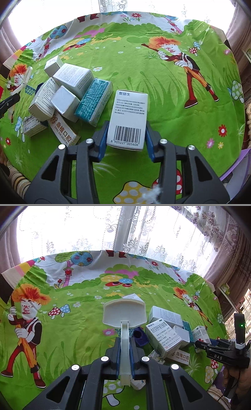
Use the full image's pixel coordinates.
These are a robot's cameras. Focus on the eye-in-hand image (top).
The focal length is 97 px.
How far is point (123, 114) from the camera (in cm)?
10.4
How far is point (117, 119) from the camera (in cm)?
10.1
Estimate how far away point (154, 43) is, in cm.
24.8
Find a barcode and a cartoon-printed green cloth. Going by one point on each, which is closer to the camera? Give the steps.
Barcode: at (127, 134), depth: about 9.3 cm
Cartoon-printed green cloth: at (157, 81), depth: about 17.4 cm
Compare the depths: 9.3 < 17.4
Closer: barcode
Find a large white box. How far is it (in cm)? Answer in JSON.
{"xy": [73, 78], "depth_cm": 13.7}
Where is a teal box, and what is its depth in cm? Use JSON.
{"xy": [92, 99], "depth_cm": 12.9}
